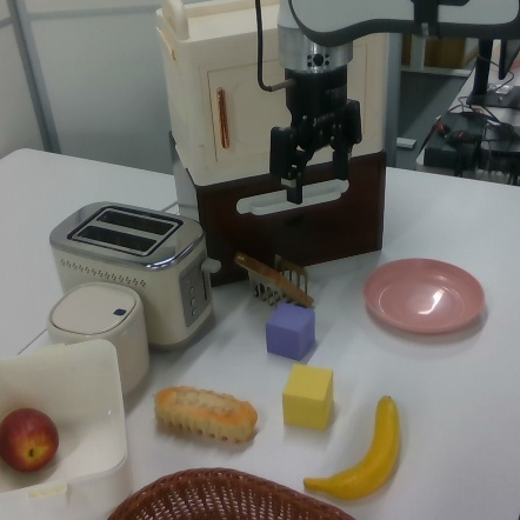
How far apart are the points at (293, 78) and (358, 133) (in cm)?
14.3
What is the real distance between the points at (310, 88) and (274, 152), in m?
0.087
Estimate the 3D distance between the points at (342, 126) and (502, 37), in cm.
34.5
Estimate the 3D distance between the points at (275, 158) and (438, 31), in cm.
28.4
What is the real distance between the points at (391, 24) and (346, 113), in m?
0.272
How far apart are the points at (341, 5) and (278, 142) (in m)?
0.226
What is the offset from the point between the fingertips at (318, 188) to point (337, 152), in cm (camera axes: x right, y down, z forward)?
2.6, -4.9, 1.1
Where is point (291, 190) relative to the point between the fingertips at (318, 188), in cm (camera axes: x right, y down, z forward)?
-4.0, 0.4, -4.4
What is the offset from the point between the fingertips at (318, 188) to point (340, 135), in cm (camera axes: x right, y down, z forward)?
2.4, -6.5, -3.0
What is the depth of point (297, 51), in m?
0.823
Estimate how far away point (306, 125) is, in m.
0.872
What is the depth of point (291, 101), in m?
0.870
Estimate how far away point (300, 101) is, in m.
0.858
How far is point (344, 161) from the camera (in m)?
0.952
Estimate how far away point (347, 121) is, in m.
0.941
